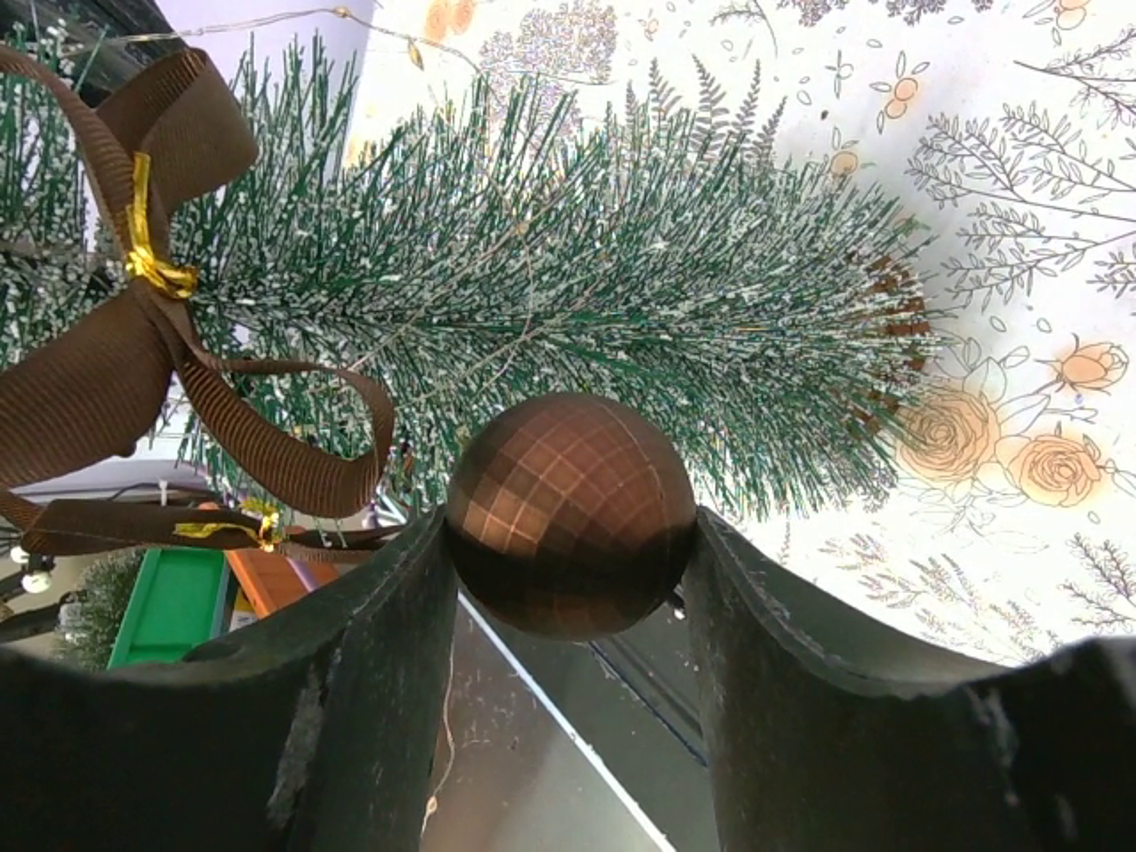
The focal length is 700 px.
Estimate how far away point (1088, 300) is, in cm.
24.6
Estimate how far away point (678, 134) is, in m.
0.374
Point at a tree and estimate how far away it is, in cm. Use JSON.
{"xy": [487, 265], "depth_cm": 17.5}
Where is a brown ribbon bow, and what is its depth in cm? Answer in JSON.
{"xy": [80, 400], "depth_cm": 8.9}
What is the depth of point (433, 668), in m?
0.112
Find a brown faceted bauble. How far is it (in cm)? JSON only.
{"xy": [570, 506], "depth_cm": 12.2}
